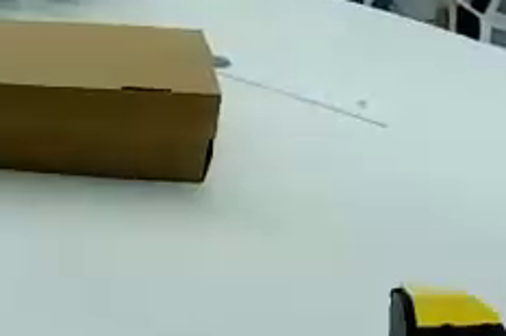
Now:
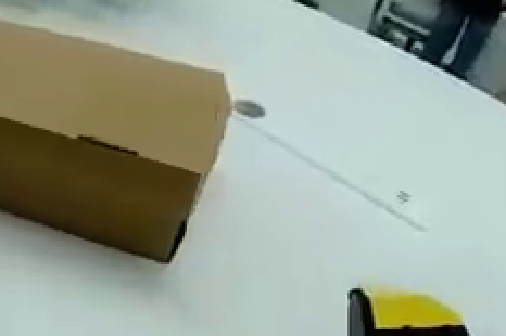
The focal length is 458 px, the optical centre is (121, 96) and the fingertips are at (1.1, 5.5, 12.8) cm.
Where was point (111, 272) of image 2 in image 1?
[152, 199]
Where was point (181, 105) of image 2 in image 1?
[183, 56]
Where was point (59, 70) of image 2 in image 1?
[77, 47]
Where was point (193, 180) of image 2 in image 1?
[215, 106]
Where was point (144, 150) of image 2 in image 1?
[175, 87]
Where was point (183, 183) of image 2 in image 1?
[206, 111]
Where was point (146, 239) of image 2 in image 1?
[179, 166]
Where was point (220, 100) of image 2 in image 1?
[205, 52]
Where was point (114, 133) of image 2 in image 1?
[144, 80]
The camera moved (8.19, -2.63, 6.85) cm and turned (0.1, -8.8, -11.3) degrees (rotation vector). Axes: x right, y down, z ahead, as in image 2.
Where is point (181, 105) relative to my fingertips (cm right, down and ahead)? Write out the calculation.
In image 1: (183, 56)
Lens distortion: small
With the camera's turn undone = (183, 56) rotated by (-0.1, 8.8, 11.3) degrees = (263, 76)
Disparity in x = 263 - 181 = 82 px
Pixels from centre = 263 - 121 = 142 px
Depth = (focal length * move right - pixels from centre * move ahead) / disparity = (458 * 8.19 - 142 * 6.85) / 82 = (3751.02 - 972.7) / 82 = 2778.32 / 82 = 33.9 cm
Right of the camera = (x - centre x) * depth / focal length = (181 - 121) * 33.9 / 458 = 4.4 cm
Down from the camera = (y - centre y) * depth / focal length = (105 - 96) * 33.9 / 458 = 0.7 cm
From the fingertips = (right, down, depth) - fingertips = (4.4, 0.7, 33.9) - (1.1, 5.5, 12.8) = (3.3, -4.8, 21.1) cm
Between the fingers? no
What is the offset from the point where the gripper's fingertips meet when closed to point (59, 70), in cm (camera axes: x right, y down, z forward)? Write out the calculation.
In image 1: (77, 47)
Lens distortion: small
With the camera's turn undone = (77, 47) rotated by (-0.1, 8.8, 11.3) degrees = (157, 47)
Disparity in x = 157 - 59 = 98 px
Pixels from centre = 157 - 121 = 36 px
Depth = (focal length * move right - pixels from centre * move ahead) / disparity = (458 * 8.19 - 36 * 6.85) / 98 = (3751.02 - 246.6) / 98 = 3504.42 / 98 = 35.8 cm
Right of the camera = (x - centre x) * depth / focal length = (59 - 121) * 35.8 / 458 = -4.8 cm
Down from the camera = (y - centre y) * depth / focal length = (70 - 96) * 35.8 / 458 = -2.0 cm
From the fingertips = (right, down, depth) - fingertips = (-4.8, -2.0, 35.8) - (1.1, 5.5, 12.8) = (-5.9, -7.5, 23.0) cm
Between the fingers? no
